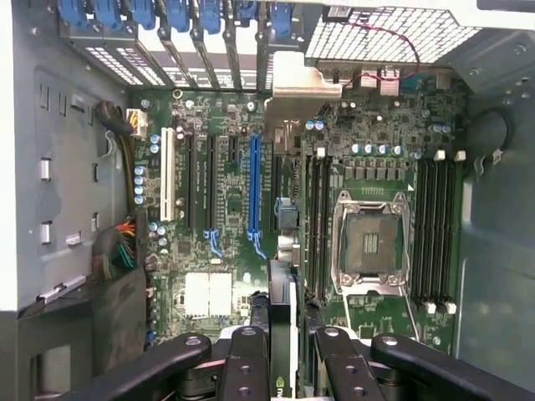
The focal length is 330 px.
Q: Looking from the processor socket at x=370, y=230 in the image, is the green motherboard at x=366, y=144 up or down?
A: up
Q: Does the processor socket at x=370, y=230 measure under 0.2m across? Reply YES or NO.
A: YES
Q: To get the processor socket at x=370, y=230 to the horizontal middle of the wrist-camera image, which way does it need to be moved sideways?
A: left
